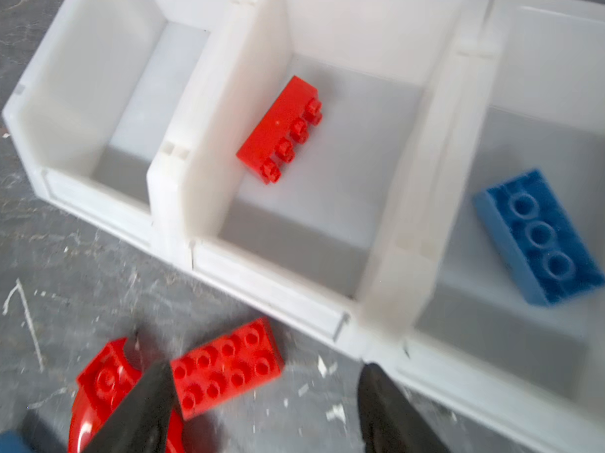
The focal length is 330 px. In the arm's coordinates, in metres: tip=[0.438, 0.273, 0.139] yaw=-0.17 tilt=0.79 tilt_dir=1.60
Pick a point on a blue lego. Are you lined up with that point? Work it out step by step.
Blue lego: pixel (555, 270)
Spot straight below the gripper: (301, 333)
Error right in the picture ≈ 0.135 m
Error up in the picture ≈ 0.032 m
Picture right, in the arm's axes = (cos(yaw), sin(yaw)) = (cos(-0.17), sin(-0.17)) = (0.986, -0.169)
Picture up, in the arm's axes = (-sin(yaw), cos(yaw)) = (0.169, 0.986)
Move = error right * picture right + error up * picture up = 0.135 * (0.986, -0.169) + 0.032 * (0.169, 0.986) = (0.139, 0.009) m
New position = tip + move = (0.438, 0.273) + (0.139, 0.009) = (0.577, 0.282) m
Distance to move = sqrt(0.139^2 + 0.009^2) = 0.139 m
Lined up (within 0.02 m)? 0.139 >= 0.02, so no
